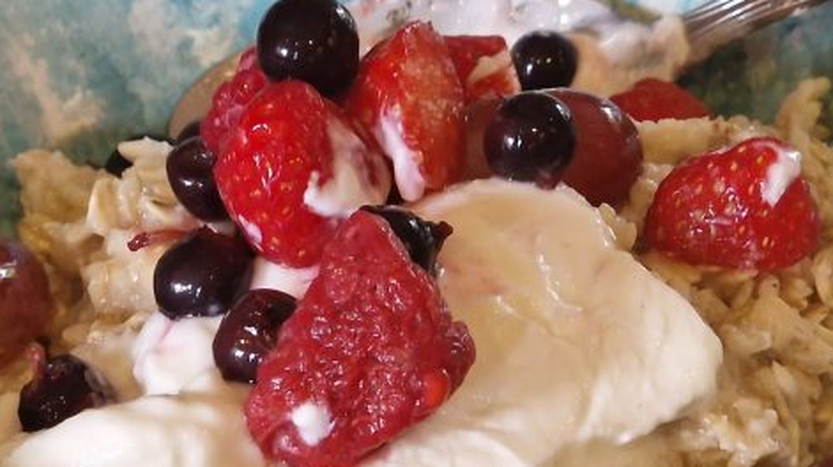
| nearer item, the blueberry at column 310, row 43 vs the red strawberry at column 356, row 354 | red strawberry |
